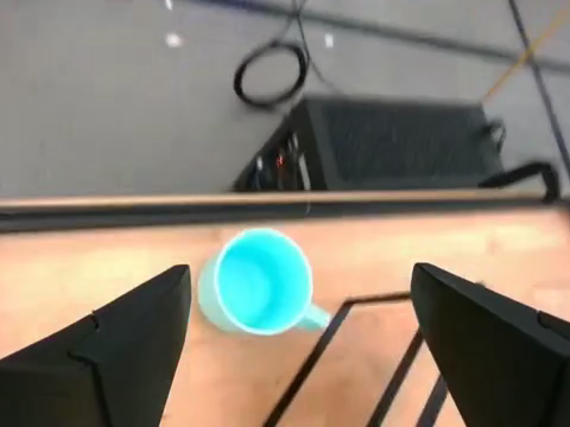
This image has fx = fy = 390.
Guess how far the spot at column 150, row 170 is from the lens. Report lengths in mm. 1205 millimeters
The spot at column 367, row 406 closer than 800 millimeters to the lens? yep
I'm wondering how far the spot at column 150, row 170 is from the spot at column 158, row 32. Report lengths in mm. 537 millimeters
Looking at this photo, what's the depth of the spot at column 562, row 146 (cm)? 235.0 centimeters
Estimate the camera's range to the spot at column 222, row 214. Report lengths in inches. 15.9 inches
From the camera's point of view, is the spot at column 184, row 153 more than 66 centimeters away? yep
